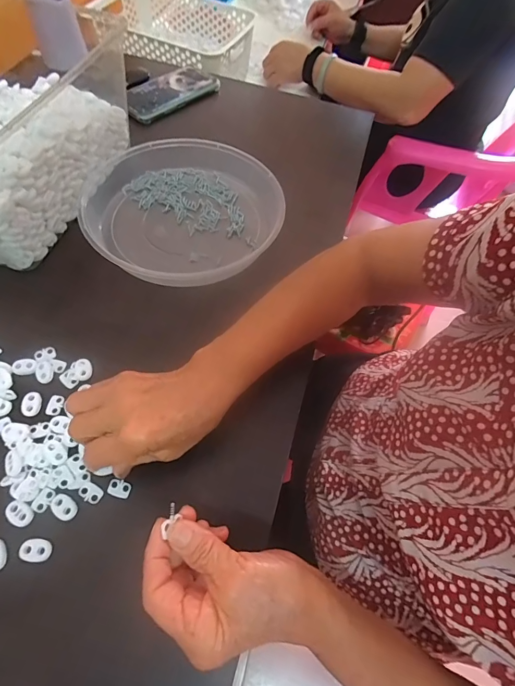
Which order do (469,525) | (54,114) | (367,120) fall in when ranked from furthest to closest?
1. (367,120)
2. (54,114)
3. (469,525)

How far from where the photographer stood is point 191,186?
1.618ft

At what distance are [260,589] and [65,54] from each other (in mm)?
831

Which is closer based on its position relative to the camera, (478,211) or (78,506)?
(478,211)

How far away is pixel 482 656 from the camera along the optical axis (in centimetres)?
23.1

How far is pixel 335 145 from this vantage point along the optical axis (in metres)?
0.704

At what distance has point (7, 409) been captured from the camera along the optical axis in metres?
0.331

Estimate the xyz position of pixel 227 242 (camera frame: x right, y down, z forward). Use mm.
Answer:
(-38, -124, 449)

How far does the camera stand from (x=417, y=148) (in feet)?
2.574

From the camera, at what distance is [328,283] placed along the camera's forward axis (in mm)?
341

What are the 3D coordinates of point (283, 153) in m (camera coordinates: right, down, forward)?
(0.054, -0.389, 0.746)

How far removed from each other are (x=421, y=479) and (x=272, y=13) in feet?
4.326

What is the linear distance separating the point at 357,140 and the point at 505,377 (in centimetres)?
59.4

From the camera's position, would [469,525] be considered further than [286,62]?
No

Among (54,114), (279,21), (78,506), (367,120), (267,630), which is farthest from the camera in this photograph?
(279,21)

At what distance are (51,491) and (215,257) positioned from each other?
0.287 meters

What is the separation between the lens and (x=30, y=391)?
0.341 meters

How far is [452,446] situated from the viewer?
25.9cm

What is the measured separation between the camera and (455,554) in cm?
24.7

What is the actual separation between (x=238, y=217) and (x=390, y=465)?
0.339 metres

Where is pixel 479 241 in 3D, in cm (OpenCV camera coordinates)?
(15.4, -7.0, 25.2)

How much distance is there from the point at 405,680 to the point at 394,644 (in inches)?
0.76
